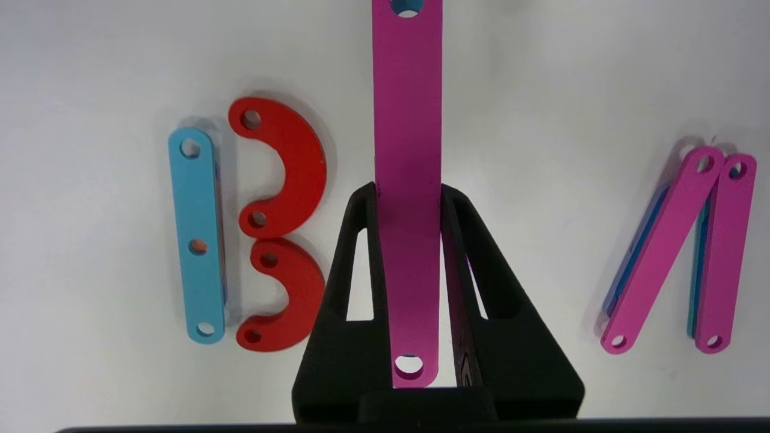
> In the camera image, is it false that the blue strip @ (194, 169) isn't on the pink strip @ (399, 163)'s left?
Yes
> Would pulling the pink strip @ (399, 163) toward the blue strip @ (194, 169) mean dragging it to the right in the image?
No
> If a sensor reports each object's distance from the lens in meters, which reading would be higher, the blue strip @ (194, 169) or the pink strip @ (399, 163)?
The blue strip
